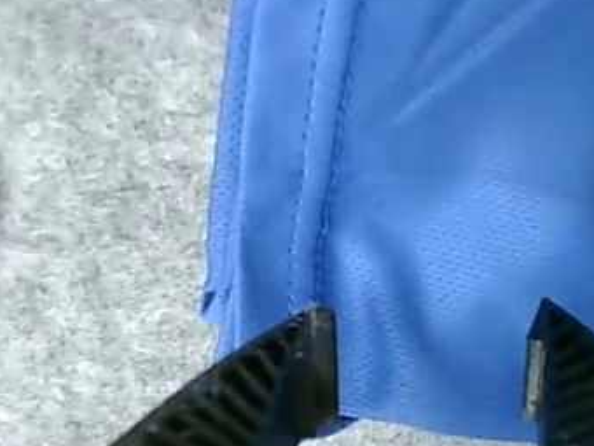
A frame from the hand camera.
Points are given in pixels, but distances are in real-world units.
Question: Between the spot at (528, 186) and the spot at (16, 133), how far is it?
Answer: 0.093 m

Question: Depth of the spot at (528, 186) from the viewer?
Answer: 0.144 m

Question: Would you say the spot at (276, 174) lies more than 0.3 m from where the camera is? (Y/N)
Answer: N

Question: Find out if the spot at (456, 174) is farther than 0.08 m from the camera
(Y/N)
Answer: Y

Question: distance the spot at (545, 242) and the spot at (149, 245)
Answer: 0.076 m

